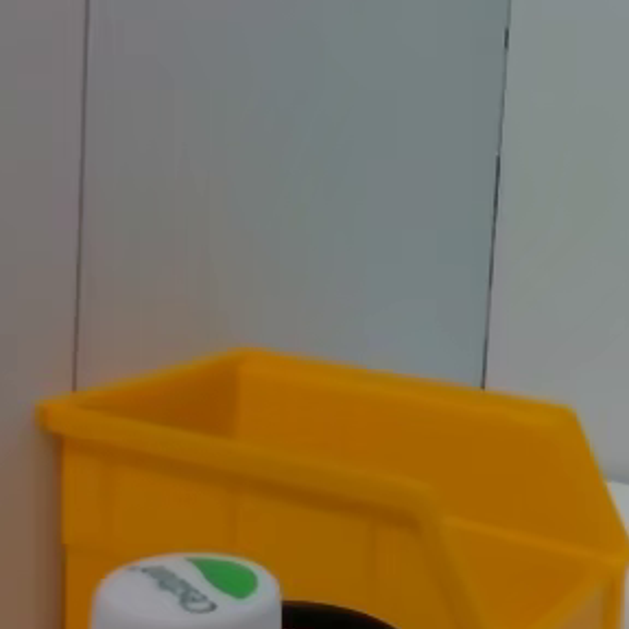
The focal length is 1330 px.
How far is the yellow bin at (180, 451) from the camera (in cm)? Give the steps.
Actual size: about 23.7 cm
Opposite edges: (62, 500), (626, 569)
Apparent size = sqrt((626 - 62)^2 + (569 - 500)^2) = 568 px
Distance = focal length * actual size / apparent size = 1330 * 23.7 / 568 = 55.5 cm
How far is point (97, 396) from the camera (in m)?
0.564
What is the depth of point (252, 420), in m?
0.654
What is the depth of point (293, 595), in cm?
50.7
